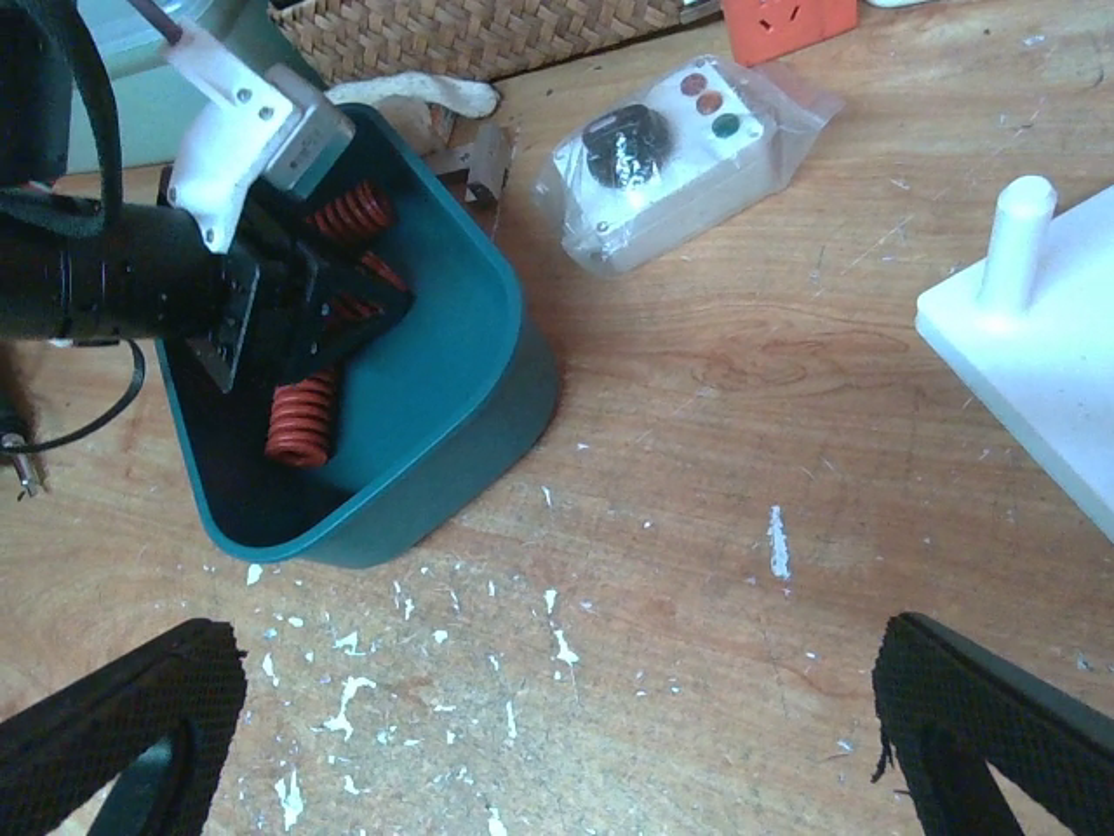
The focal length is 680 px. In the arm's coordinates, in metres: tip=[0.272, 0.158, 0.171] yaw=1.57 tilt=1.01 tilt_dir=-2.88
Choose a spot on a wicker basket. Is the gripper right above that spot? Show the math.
Wicker basket: pixel (350, 39)
Spot straight below the gripper: (744, 723)
Offset right in the picture ~ -0.177 m
Offset up in the picture ~ 0.382 m
Picture right, in the arm's axes = (cos(yaw), sin(yaw)) = (cos(1.57), sin(1.57)) = (0.001, 1.000)
Picture up, in the arm's axes = (-sin(yaw), cos(yaw)) = (-1.000, 0.001)
Move = offset right * picture right + offset up * picture up = -0.177 * (0.001, 1.000) + 0.382 * (-1.000, 0.001) = (-0.382, -0.177) m
Goal = tip + move = (0.272, 0.158) + (-0.382, -0.177) = (-0.110, -0.019) m
Distance to move = sqrt((-0.382)**2 + (-0.177)**2) = 0.421 m
Lined up (within 0.02 m)? 0.421 >= 0.02, so no
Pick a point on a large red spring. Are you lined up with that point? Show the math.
Large red spring: pixel (303, 408)
Spot straight below the gripper: (744, 723)
Offset right in the picture ~ -0.193 m
Offset up in the picture ~ 0.146 m
Picture right, in the arm's axes = (cos(yaw), sin(yaw)) = (cos(1.57), sin(1.57)) = (0.001, 1.000)
Picture up, in the arm's axes = (-sin(yaw), cos(yaw)) = (-1.000, 0.001)
Move = offset right * picture right + offset up * picture up = -0.193 * (0.001, 1.000) + 0.146 * (-1.000, 0.001) = (-0.146, -0.193) m
Goal = tip + move = (0.272, 0.158) + (-0.146, -0.193) = (0.126, -0.035) m
Distance to move = sqrt((-0.146)**2 + (-0.193)**2) = 0.242 m
Lined up (within 0.02 m)? 0.242 >= 0.02, so no
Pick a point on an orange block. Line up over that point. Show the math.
Orange block: pixel (768, 30)
Spot straight below the gripper: (744, 723)
Offset right in the picture ~ 0.055 m
Offset up in the picture ~ 0.305 m
Picture right, in the arm's axes = (cos(yaw), sin(yaw)) = (cos(1.57), sin(1.57)) = (0.001, 1.000)
Picture up, in the arm's axes = (-sin(yaw), cos(yaw)) = (-1.000, 0.001)
Move = offset right * picture right + offset up * picture up = 0.055 * (0.001, 1.000) + 0.305 * (-1.000, 0.001) = (-0.305, 0.055) m
Goal = tip + move = (0.272, 0.158) + (-0.305, 0.055) = (-0.033, 0.213) m
Distance to move = sqrt((-0.305)**2 + 0.055**2) = 0.310 m
Already lined up (within 0.02 m)? 0.310 >= 0.02, so no
